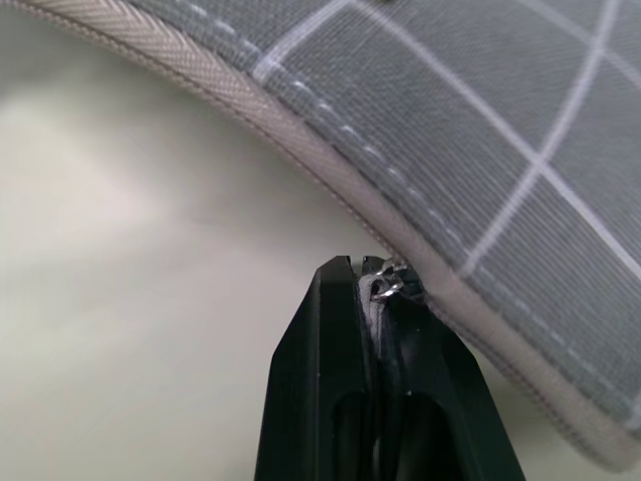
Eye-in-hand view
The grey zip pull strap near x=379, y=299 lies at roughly 0.073m from the camera.
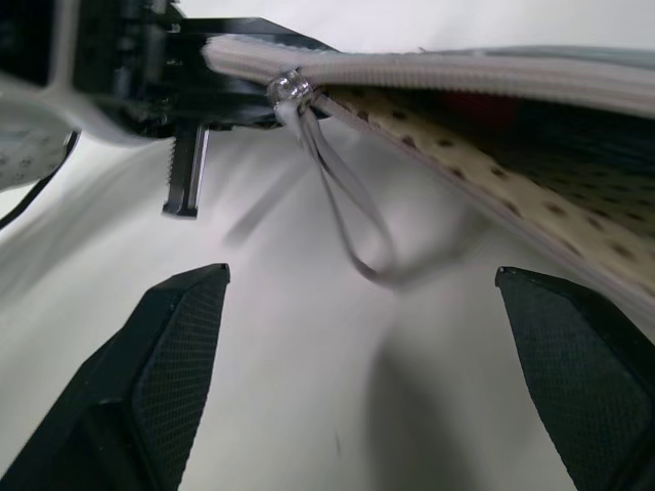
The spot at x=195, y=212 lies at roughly 0.170m from the camera.
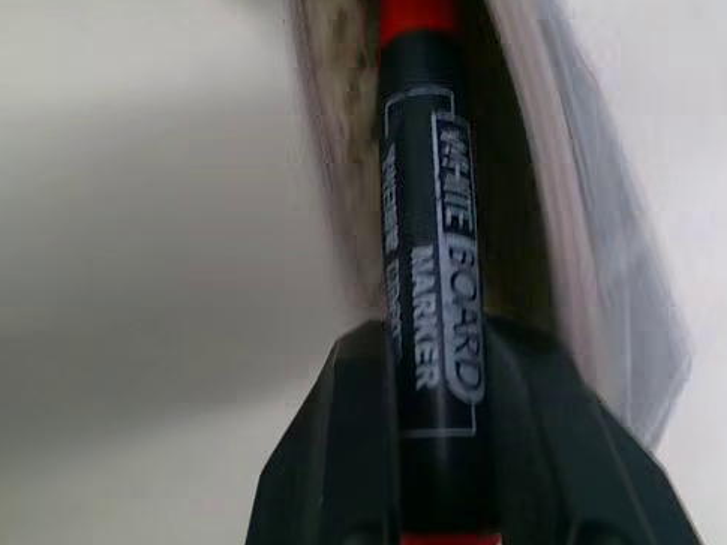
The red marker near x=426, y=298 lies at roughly 0.089m from the camera.
